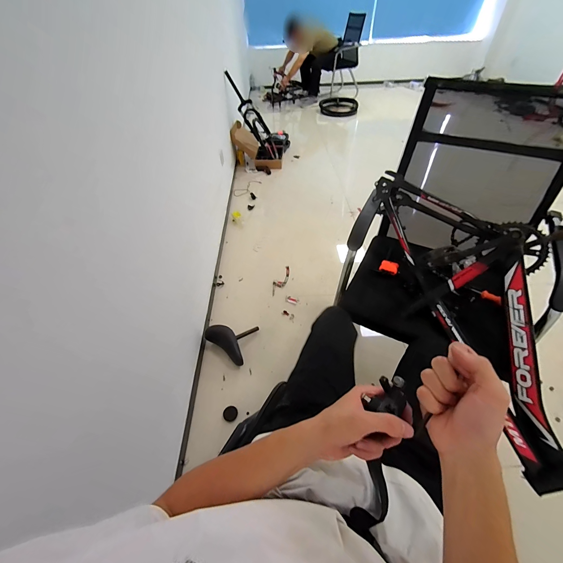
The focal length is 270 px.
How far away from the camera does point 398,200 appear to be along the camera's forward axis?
0.94 m

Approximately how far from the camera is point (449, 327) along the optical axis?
72.2cm

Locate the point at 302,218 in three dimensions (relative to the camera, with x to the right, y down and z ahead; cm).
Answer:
(15.0, -44.1, 189.9)

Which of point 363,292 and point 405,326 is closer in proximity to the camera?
point 405,326

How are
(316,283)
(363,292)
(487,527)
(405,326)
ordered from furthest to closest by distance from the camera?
(316,283) → (363,292) → (405,326) → (487,527)

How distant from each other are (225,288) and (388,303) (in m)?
0.93

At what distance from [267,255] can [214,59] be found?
5.051 ft

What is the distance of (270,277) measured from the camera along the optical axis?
1.53 m

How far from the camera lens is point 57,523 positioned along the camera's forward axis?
849 millimetres

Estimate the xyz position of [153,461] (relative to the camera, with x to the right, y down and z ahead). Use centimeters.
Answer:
(-47.8, 66.8, 100.3)

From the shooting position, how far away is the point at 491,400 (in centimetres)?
26.6

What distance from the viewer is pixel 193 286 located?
1.26 metres

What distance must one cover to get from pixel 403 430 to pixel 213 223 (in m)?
1.47

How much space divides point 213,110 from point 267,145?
1.943 feet

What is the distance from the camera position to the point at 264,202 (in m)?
2.09

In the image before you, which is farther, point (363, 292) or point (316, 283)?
point (316, 283)

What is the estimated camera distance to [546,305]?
25.26 inches

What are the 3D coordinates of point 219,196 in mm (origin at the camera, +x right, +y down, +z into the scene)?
(-417, -577, 1822)

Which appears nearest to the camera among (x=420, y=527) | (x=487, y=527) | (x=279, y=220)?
(x=487, y=527)

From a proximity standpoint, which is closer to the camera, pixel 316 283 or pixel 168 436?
pixel 168 436

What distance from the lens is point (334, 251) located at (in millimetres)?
1620

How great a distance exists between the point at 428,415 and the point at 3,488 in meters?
1.20

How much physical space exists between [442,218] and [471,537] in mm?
817
